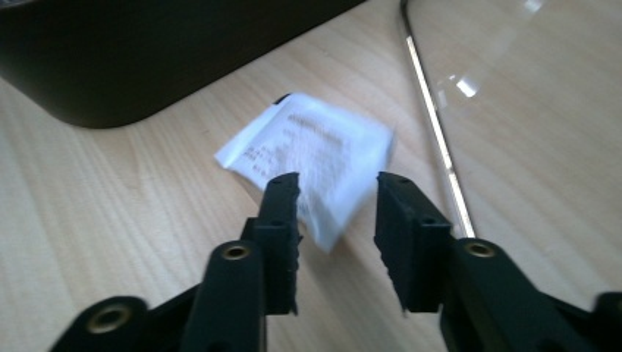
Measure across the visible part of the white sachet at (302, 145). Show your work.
True size ≈ 6.1 cm
Edges: (263, 113), (365, 197)
Apparent size = √((365 - 263)² + (197 - 113)²) = 132 px
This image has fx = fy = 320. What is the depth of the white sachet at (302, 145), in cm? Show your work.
Distance = focal length · true size / apparent size = 320 · 6.1 / 132 = 14.8 cm
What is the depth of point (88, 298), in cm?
12.0
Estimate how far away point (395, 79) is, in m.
0.159
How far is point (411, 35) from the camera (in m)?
0.170
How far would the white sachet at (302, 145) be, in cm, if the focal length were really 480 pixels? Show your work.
Distance = focal length · true size / apparent size = 480 · 6.1 / 132 = 22.2 cm
